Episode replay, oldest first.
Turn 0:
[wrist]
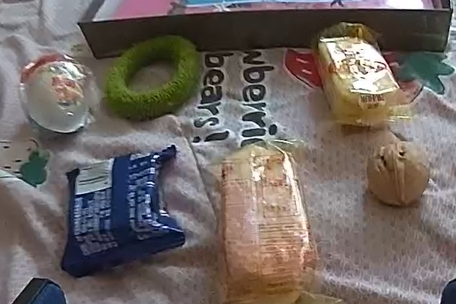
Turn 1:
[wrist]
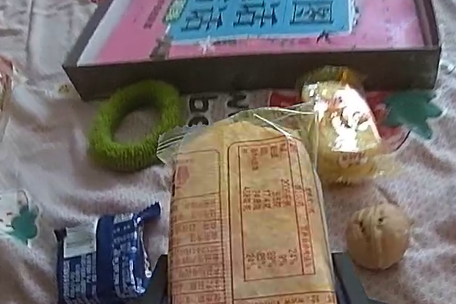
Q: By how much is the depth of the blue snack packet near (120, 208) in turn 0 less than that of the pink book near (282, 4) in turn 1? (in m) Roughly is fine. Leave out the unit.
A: 0.18
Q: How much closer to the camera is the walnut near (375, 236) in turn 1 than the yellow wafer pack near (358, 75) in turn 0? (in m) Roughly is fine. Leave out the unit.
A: 0.05
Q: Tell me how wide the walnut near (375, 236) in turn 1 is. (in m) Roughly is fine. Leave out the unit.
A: 0.03
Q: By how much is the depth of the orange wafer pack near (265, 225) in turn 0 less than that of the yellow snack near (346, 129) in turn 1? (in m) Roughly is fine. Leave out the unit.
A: 0.07
